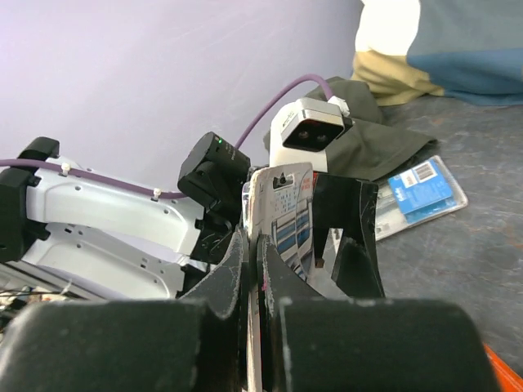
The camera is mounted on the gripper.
[request] Could you work out the distance between the surface at 168,269 and the pack located at 288,214? (Unit: centimetres) Roughly is fine. Answer in JSON.
[reply] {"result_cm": 34}
[request] Could you work out the distance between the surface at 200,236 and the surface at 62,80? (Unit: centimetres) Roughly is fine. Answer in JSON.
[reply] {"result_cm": 47}
[request] Could you work out the distance between the surface at 314,122 and the surface at 262,73? (Unit: centimetres) Roughly is fine. Answer in JSON.
[reply] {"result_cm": 53}
[request] Could you work out the distance between the surface at 333,328 and the surface at 521,268? (Unit: centimetres) Roughly is fine. Answer in JSON.
[reply] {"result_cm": 41}
[request] Ranking the pack located at 288,214 and the surface at 62,80 by distance from the camera, which comes out farther? Answer in JSON.
[reply] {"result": "surface at 62,80"}
[request] Is it the surface at 314,122 or the surface at 333,328 that's closer to the camera? Answer in JSON.
[reply] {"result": "surface at 333,328"}
[request] In this picture, how far from the camera is the surface at 521,268? (Unit: centimetres) Roughly is fine. Answer in JSON.
[reply] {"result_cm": 34}
